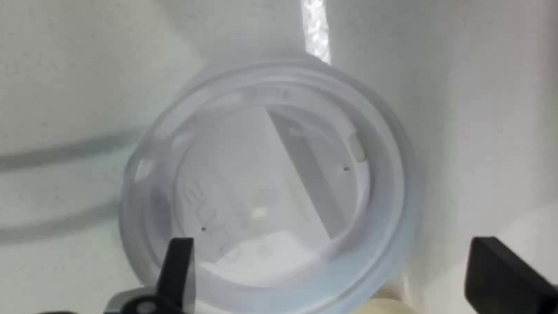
Of the white lid located at (271,190) and the spot at pixel (42,82), the more remote from the camera is the white lid located at (271,190).
Of the spot at pixel (398,283) and the spot at pixel (404,95), the more remote from the camera is the spot at pixel (398,283).
Of the spot at pixel (358,244) and the spot at pixel (235,103), the more remote from the camera is the spot at pixel (358,244).
The range from the camera to the spot at pixel (365,106) is 16.7cm.
Relative to the camera, the spot at pixel (215,115) sits at a depth of 15.7cm.
The distance of the spot at pixel (235,103) from the white lid located at (271,190) is about 3.2cm.
The straight-line distance between the spot at pixel (404,95) and the spot at pixel (365,106) is 1.3cm.
